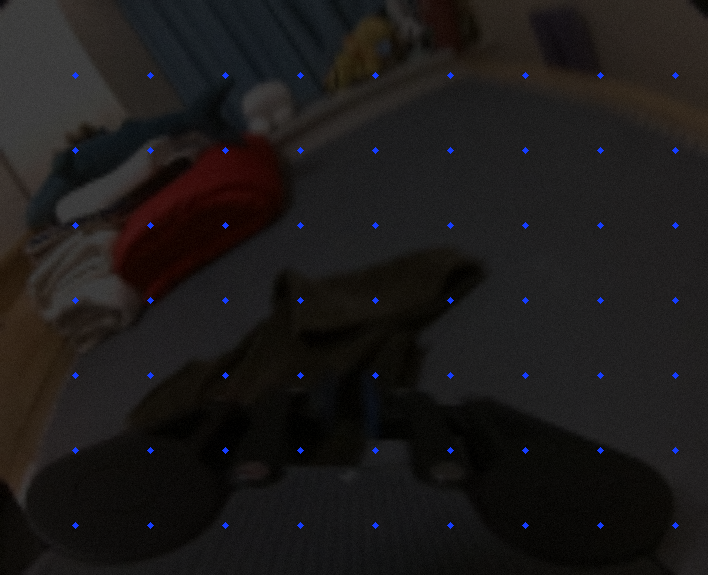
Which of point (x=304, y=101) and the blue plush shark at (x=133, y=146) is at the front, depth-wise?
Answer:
blue plush shark at (x=133, y=146)
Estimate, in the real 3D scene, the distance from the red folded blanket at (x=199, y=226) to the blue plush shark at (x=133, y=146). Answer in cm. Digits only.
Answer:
45.3
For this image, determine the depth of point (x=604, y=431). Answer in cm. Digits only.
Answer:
18.4
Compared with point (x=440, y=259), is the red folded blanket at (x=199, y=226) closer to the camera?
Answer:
Nope.
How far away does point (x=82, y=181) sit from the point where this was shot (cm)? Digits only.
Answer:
87.9
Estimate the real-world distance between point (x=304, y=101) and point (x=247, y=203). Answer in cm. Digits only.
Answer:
119.7
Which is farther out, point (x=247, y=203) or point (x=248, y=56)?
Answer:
point (x=248, y=56)
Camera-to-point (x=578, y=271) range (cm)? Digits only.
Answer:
29.4
